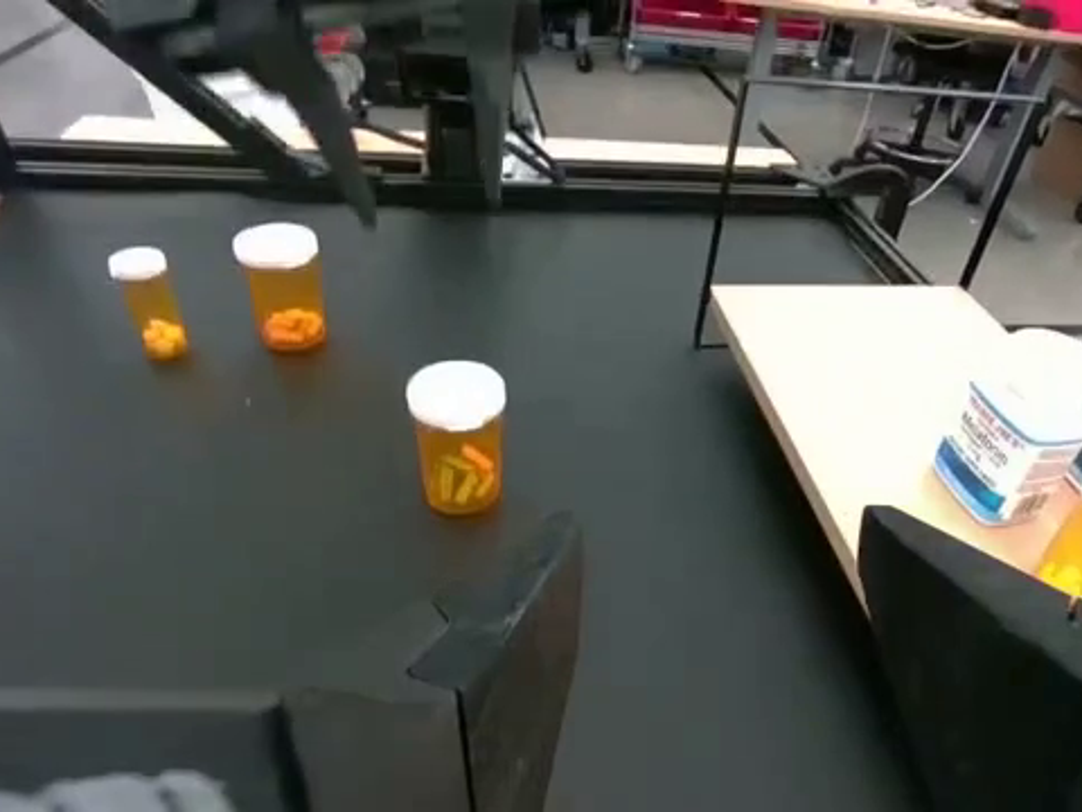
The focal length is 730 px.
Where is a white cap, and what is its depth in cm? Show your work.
Location: (454, 386)
Edge pixels: (406, 395), (506, 395)
Apparent size = 506 - 406 = 100 px
Actual size ≈ 4.5 cm
Depth = focal length * actual size / apparent size = 730 * 4.5 / 100 = 32.9 cm
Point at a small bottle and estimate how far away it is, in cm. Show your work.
Location: (138, 262)
Edge pixels: (132, 249), (163, 360)
Apparent size = sqrt((163 - 132)^2 + (360 - 249)^2) = 115 px
Actual size ≈ 6.4 cm
Depth = focal length * actual size / apparent size = 730 * 6.4 / 115 = 40.6 cm
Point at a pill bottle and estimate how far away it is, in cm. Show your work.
Location: (1015, 438)
Edge pixels: (974, 518), (1065, 336)
Apparent size = sqrt((1065 - 974)^2 + (518 - 336)^2) = 203 px
Actual size ≈ 9.0 cm
Depth = focal length * actual size / apparent size = 730 * 9.0 / 203 = 32.4 cm
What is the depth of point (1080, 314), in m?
2.434
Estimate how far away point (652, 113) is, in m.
3.377
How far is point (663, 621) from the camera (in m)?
0.333
